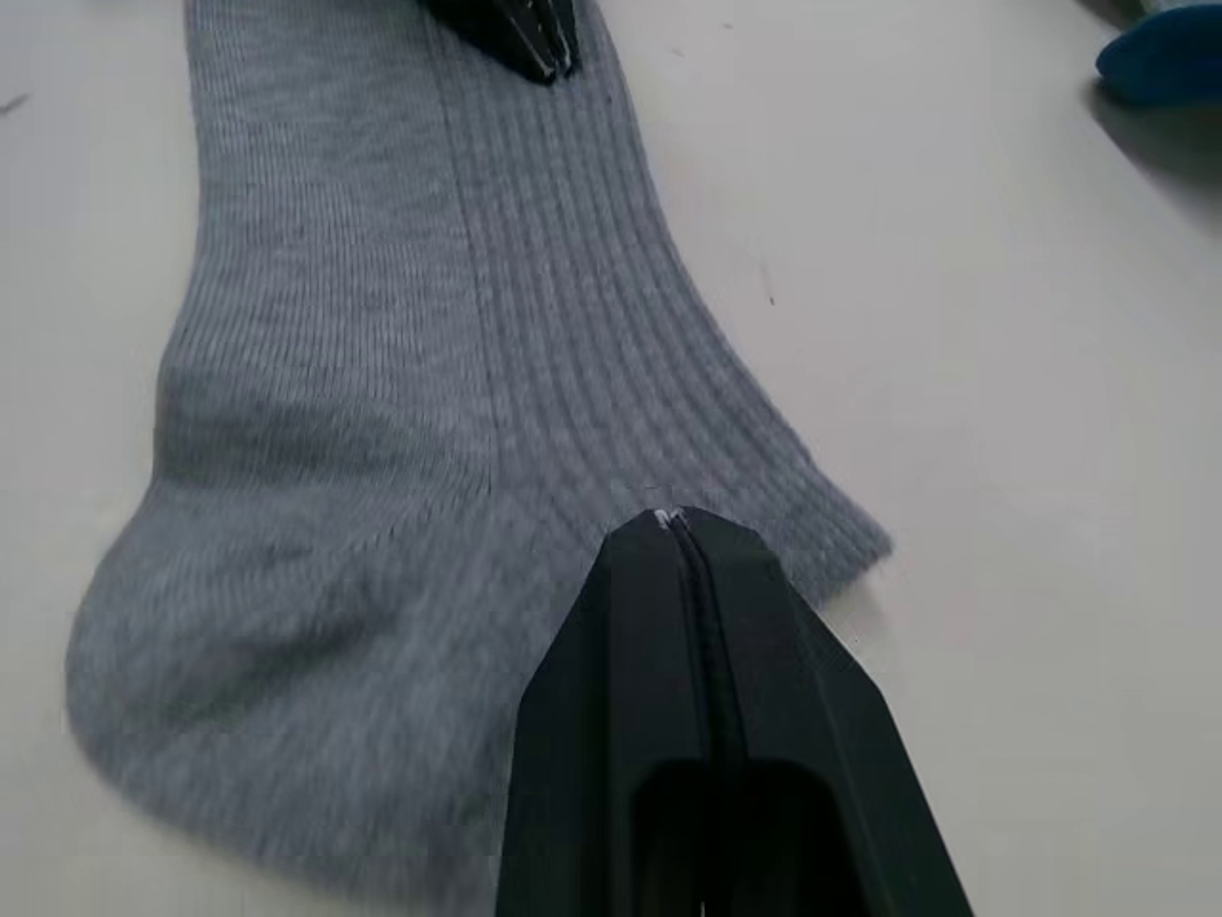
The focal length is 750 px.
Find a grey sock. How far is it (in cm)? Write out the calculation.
Position in the image: (447, 358)
Edge pixels: (160, 397), (879, 530)
Size in pixels = √((879 - 160)² + (530 - 397)²) = 731 px
Real size ≈ 10.1 cm
Depth = focal length · real size / size in pixels = 750 · 10.1 / 731 = 10.4 cm
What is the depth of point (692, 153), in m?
0.142
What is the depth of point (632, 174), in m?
0.133
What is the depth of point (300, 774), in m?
0.080
